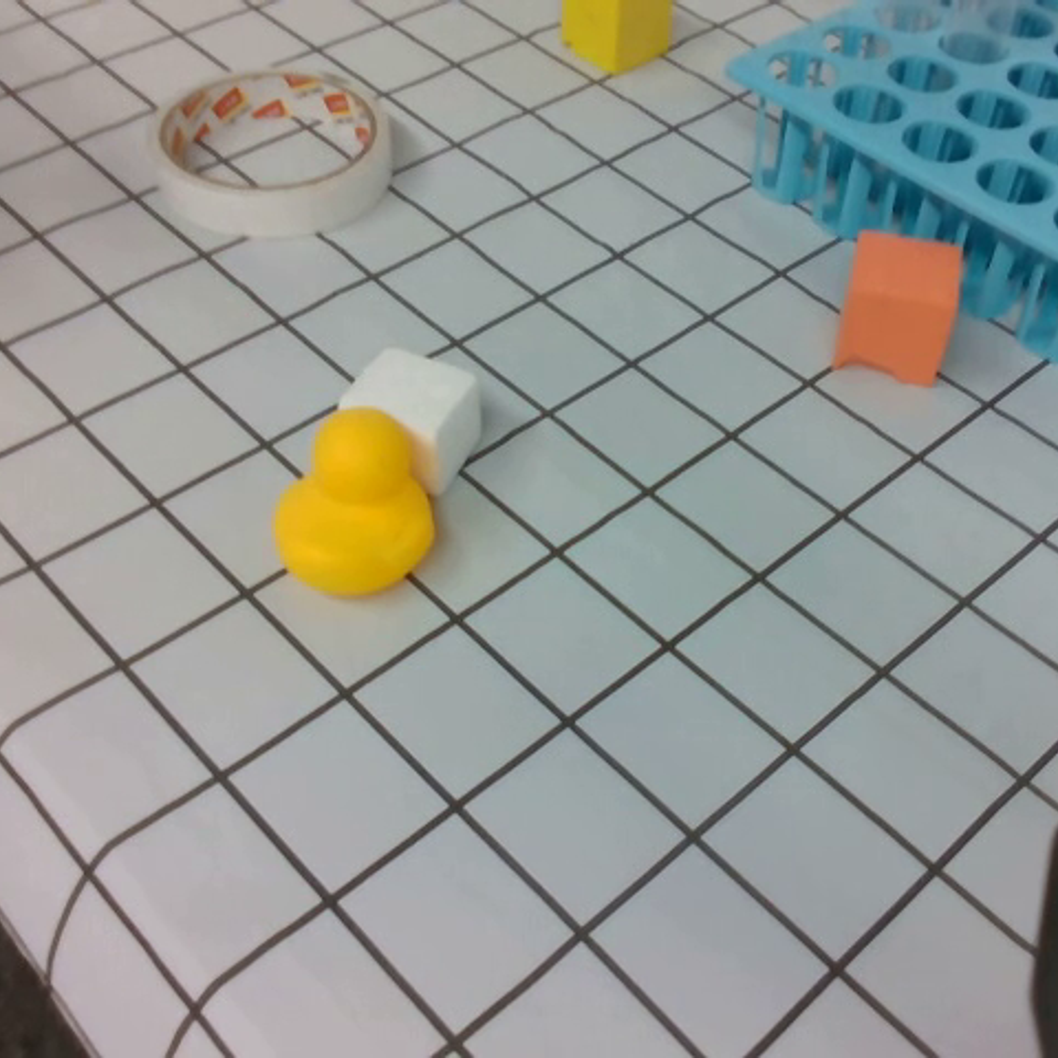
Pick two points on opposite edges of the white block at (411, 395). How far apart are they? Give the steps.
Real span: about 4.3 cm
Endpoints: (372, 359), (473, 452)
Span in pixels = sqrt((473 - 372)^2 + (452 - 359)^2) = 137 px
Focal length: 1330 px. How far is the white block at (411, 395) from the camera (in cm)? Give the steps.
Depth = focal length * real span / span in pixels = 1330 * 4.3 / 137 = 41.7 cm
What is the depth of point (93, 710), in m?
0.365
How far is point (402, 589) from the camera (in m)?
0.399
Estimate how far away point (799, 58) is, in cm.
55.5
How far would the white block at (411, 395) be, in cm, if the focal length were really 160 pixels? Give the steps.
Depth = focal length * real span / span in pixels = 160 * 4.3 / 137 = 5.0 cm
